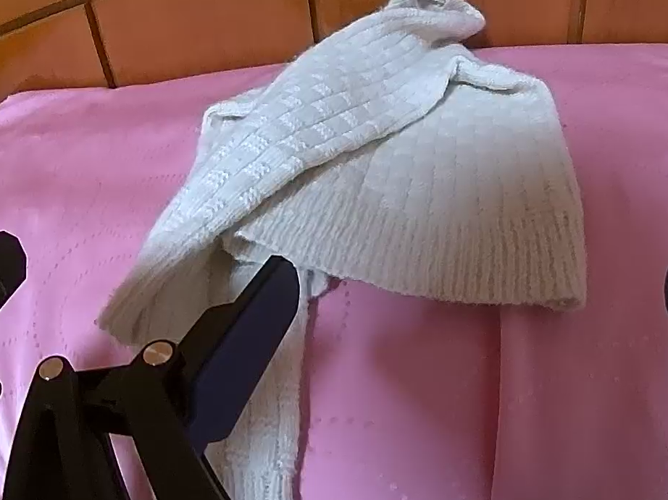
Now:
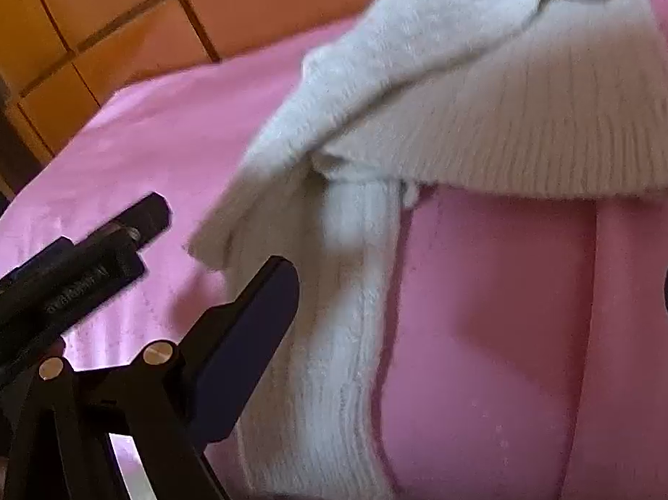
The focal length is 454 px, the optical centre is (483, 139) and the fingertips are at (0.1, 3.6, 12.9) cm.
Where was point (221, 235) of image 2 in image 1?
[132, 315]
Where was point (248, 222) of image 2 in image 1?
[157, 301]
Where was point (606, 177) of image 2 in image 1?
[511, 286]
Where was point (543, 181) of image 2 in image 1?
[449, 285]
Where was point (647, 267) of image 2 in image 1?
[548, 368]
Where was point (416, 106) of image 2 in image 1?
[326, 192]
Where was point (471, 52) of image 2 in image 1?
[378, 136]
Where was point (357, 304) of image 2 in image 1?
[272, 394]
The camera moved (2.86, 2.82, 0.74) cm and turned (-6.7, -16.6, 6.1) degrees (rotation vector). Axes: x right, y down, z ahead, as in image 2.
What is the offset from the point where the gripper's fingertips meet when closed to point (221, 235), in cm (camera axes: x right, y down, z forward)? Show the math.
Match in image 1: (132, 315)
Lens distortion: too large to triangulate
Depth by eye ≈ 20.1 cm
Right of the camera ≈ -13.5 cm
Down from the camera ≈ 5.0 cm
From the fingertips = (right, down, depth) - fingertips = (-13.5, 5.0, 20.1) - (0.1, 3.6, 12.9) = (-13.6, 1.4, 7.2) cm
Is that point where the fingertips would close? no
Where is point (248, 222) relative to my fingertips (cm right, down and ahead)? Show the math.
Match in image 1: (157, 301)
Lens distortion: too large to triangulate
Depth by eye ≈ 21.1 cm
Right of the camera ≈ -12.3 cm
Down from the camera ≈ 4.4 cm
From the fingertips = (right, down, depth) - fingertips = (-12.3, 4.4, 21.1) - (0.1, 3.6, 12.9) = (-12.4, 0.8, 8.2) cm
Is that point where the fingertips would close? no
